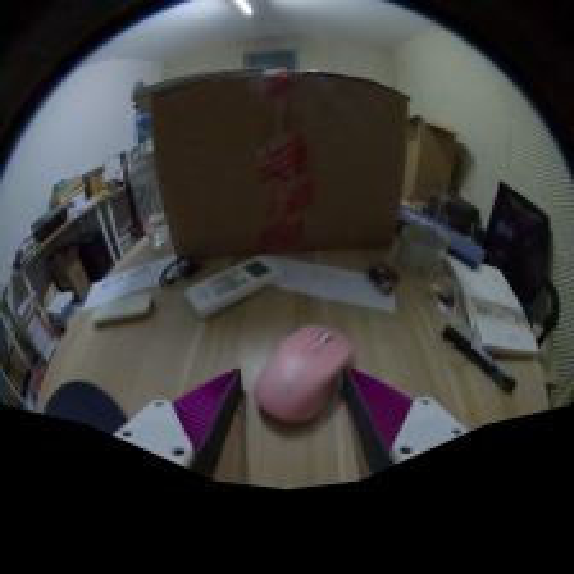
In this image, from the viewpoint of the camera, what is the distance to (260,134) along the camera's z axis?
259 mm

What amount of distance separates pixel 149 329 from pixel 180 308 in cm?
5.3

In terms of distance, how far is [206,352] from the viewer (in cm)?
22.6

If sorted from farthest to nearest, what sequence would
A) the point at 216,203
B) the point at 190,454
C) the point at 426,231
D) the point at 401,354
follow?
the point at 426,231 > the point at 216,203 > the point at 401,354 > the point at 190,454

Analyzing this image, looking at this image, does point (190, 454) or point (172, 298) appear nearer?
point (190, 454)

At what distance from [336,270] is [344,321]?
0.359ft

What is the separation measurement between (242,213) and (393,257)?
275 millimetres

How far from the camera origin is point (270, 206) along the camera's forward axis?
331mm

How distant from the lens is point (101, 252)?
1.547 metres

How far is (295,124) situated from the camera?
25.5 centimetres

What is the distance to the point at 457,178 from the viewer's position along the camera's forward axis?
145.4 cm

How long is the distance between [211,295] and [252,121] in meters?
0.247

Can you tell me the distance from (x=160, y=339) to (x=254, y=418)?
0.153m

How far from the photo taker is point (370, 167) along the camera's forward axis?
304mm

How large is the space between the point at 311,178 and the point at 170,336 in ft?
0.966

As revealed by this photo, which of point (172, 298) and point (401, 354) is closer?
point (401, 354)

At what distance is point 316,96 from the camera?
0.747 feet

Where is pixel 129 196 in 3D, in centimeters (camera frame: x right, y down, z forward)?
(-173.0, -99.0, 183.8)

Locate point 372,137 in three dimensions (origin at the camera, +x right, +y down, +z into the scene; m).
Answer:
(0.133, -0.232, 0.272)

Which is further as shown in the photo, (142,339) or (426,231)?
(426,231)

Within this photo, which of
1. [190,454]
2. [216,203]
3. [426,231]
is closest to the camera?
[190,454]

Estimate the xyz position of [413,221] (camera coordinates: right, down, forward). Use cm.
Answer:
(30.2, -15.5, 45.9)

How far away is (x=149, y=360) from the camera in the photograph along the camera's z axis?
0.696ft
